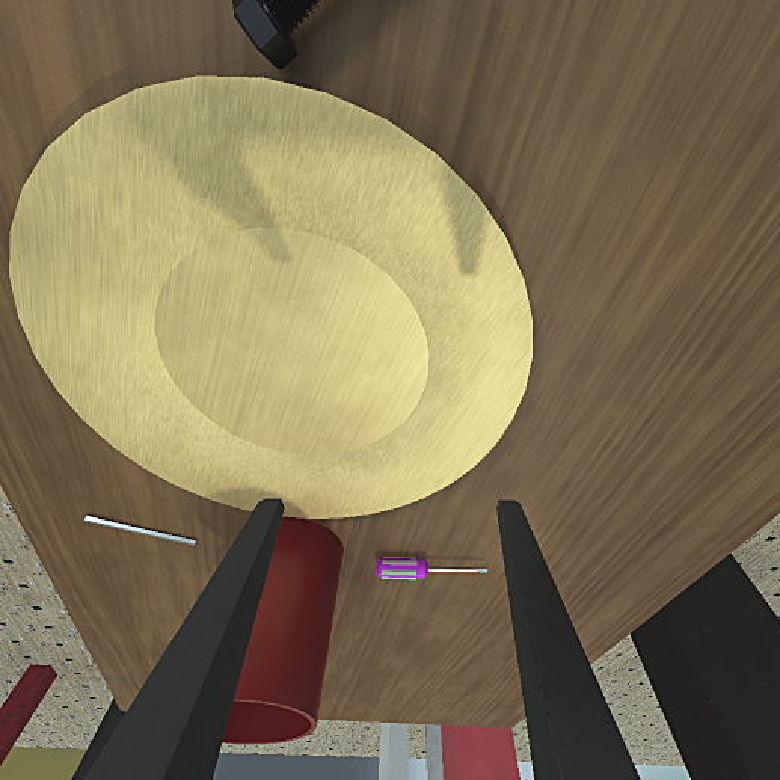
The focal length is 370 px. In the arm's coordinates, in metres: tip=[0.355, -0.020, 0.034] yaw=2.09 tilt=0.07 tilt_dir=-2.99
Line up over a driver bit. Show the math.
Driver bit: pixel (139, 530)
Going straight down, the gripper lands at: (398, 358)
Gap right in the picture ≈ -0.196 m
Gap up in the picture ≈ -0.151 m
Picture right, in the arm's axes = (cos(yaw), sin(yaw)) = (cos(2.09), sin(2.09)) = (-0.496, 0.868)
Picture up, in the arm's axes = (-sin(yaw), cos(yaw)) = (-0.868, -0.496)
Move = gap right * picture right + gap up * picture up = -0.196 * (-0.496, 0.868) + (-0.151) * (-0.868, -0.496) = (0.228, -0.095) m
New position = tip + move = (0.355, -0.020) + (0.228, -0.095) = (0.583, -0.115) m
Distance to move = sqrt(0.228^2 + (-0.095)^2) = 0.247 m
Already lined up (within 0.02 m)? 0.247 >= 0.02, so no
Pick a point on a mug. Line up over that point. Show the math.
Mug: pixel (288, 638)
Going straight down, the gripper lands at: (398, 358)
Gap right in the picture ≈ -0.066 m
Gap up in the picture ≈ -0.150 m
Picture right, in the arm's axes = (cos(yaw), sin(yaw)) = (cos(2.09), sin(2.09)) = (-0.496, 0.868)
Picture up, in the arm's axes = (-sin(yaw), cos(yaw)) = (-0.868, -0.496)
Move = gap right * picture right + gap up * picture up = -0.066 * (-0.496, 0.868) + (-0.150) * (-0.868, -0.496) = (0.163, 0.017) m
New position = tip + move = (0.355, -0.020) + (0.163, 0.017) = (0.518, -0.003) m
Distance to move = sqrt(0.163^2 + 0.017^2) = 0.164 m
Already lined up (within 0.02 m)? 0.164 >= 0.02, so no
